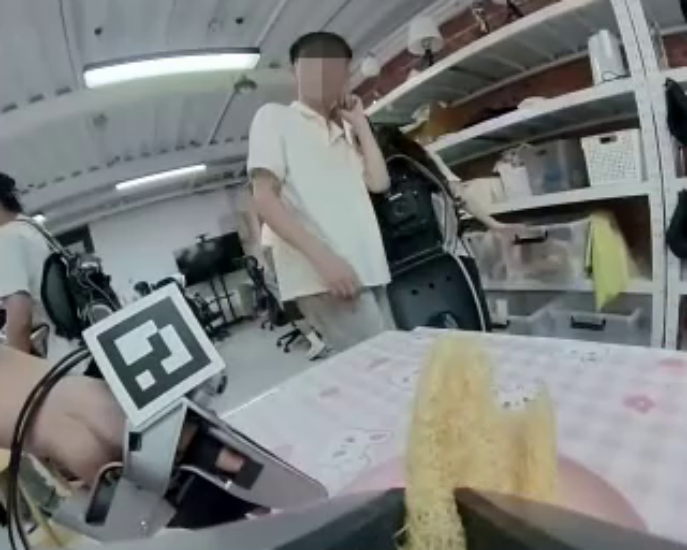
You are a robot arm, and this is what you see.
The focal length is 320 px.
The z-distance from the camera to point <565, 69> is 153.3 centimeters.
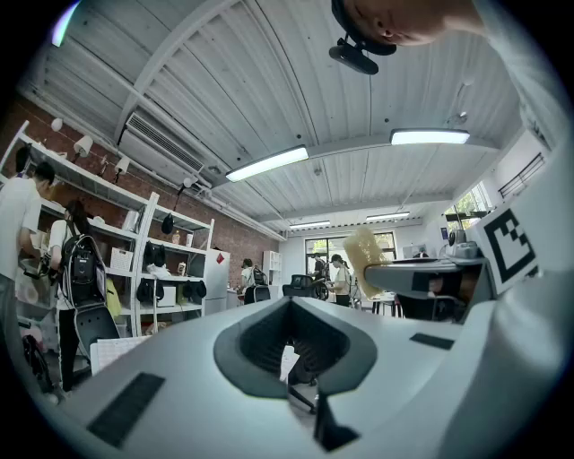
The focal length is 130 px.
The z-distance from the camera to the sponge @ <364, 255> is 15.8 centimeters.
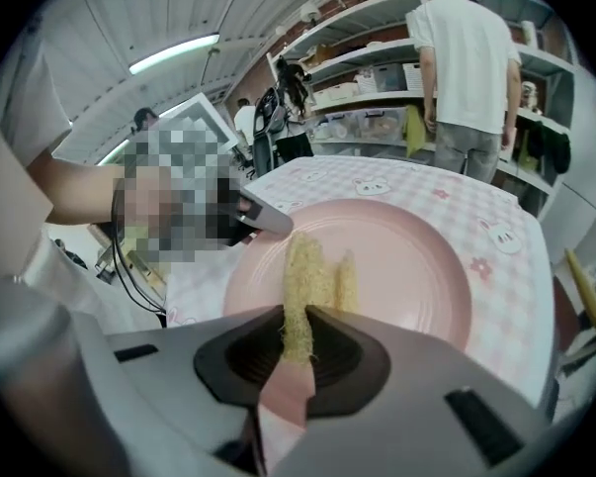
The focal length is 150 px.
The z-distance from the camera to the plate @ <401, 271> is 14.8 centimeters.
